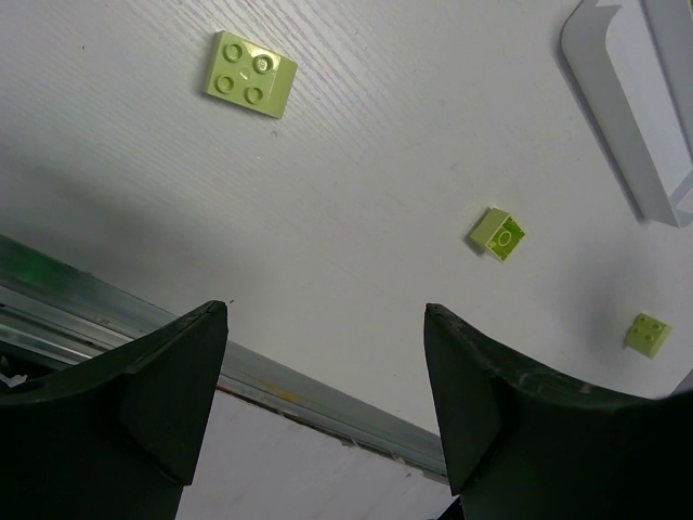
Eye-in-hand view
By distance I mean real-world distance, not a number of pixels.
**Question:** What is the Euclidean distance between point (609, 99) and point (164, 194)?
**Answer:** About 33.9cm, straight-line.

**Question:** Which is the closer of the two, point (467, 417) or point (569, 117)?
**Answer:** Point (467, 417) is in front.

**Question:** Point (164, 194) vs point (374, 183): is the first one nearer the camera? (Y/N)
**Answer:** Y.

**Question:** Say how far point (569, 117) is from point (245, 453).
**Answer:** My estimate is 38.7cm.

